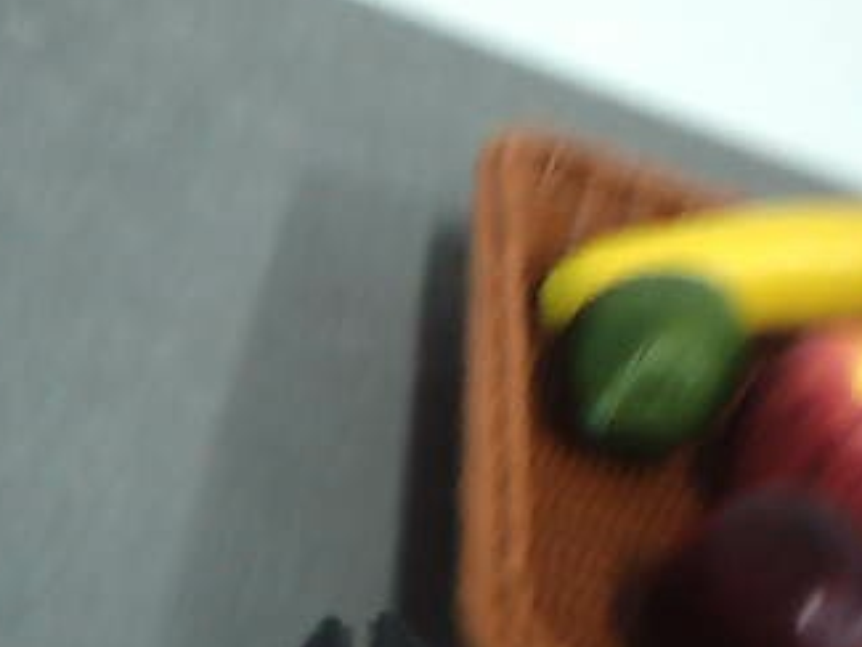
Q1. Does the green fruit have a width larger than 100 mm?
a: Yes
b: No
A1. b: No

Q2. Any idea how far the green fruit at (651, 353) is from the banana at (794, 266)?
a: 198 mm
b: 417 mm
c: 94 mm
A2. c: 94 mm

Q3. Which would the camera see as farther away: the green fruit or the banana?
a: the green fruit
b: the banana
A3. b: the banana

